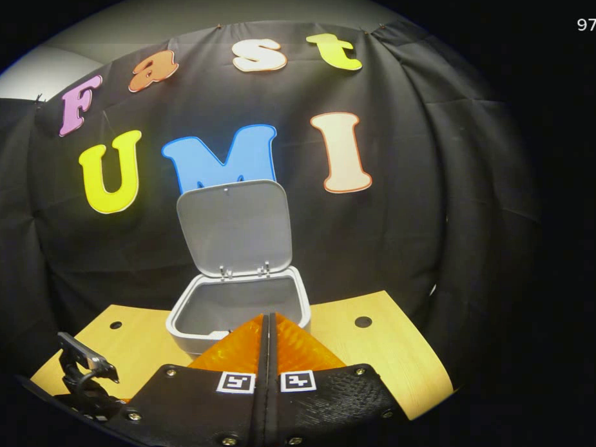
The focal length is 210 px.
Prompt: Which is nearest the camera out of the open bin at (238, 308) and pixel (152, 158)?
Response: the open bin at (238, 308)

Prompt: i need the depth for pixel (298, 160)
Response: 59.5 centimeters

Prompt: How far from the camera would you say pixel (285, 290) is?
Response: 38.3 centimeters

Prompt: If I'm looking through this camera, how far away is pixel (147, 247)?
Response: 55.6 centimeters

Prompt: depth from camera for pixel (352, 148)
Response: 60.8 centimeters

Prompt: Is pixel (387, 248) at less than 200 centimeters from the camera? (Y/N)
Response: Y

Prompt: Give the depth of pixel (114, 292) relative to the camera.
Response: 54.7 centimeters

